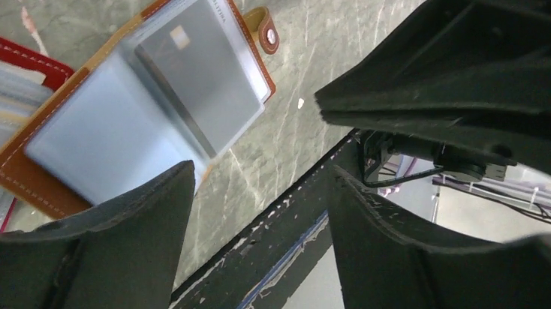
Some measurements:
side shift to align with the card holder at 15,172 (millimetres): left 88
